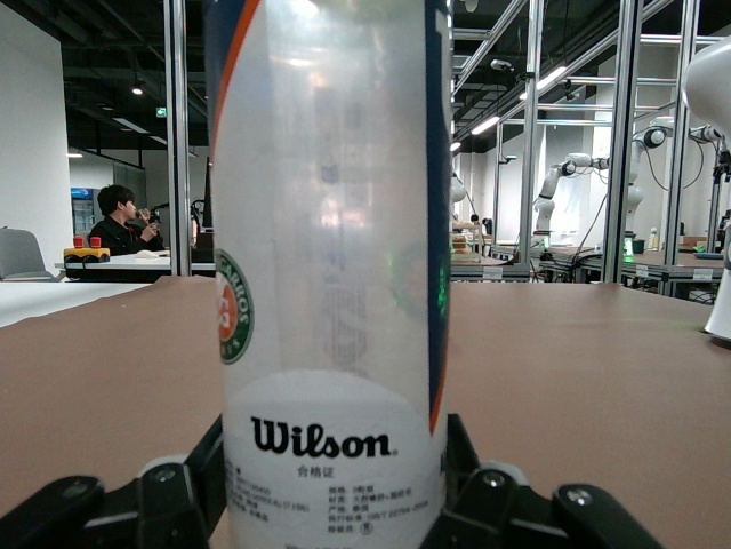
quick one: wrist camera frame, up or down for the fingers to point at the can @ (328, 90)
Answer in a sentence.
As shown by the wrist cam, the gripper reaches the can @ (328, 90) in aim by moving up.
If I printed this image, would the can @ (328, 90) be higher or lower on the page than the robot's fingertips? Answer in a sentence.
The can @ (328, 90) is higher in the image.
